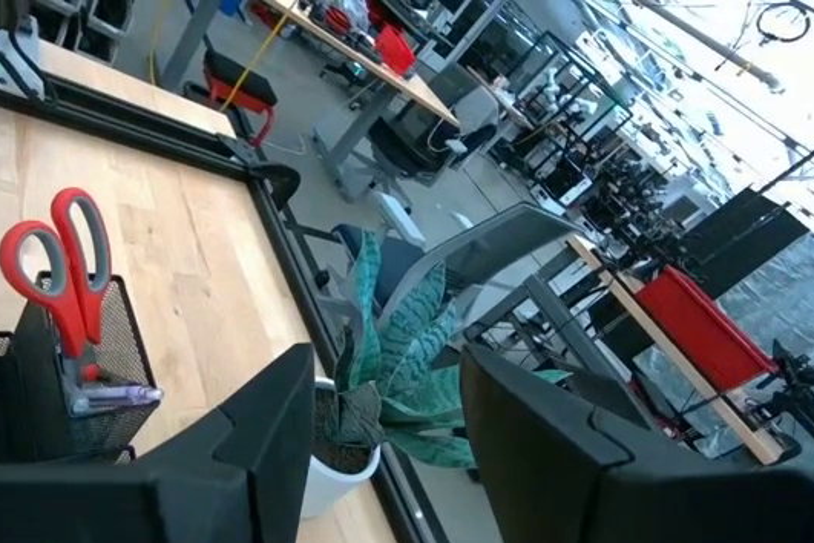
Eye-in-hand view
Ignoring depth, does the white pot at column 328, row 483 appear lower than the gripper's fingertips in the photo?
Yes.
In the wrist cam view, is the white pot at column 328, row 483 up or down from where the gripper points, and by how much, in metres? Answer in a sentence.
That's 0.227 meters down, gripper frame.
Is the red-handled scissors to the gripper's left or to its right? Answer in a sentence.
I'd say left.
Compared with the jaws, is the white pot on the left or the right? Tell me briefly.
Confirmed: left.
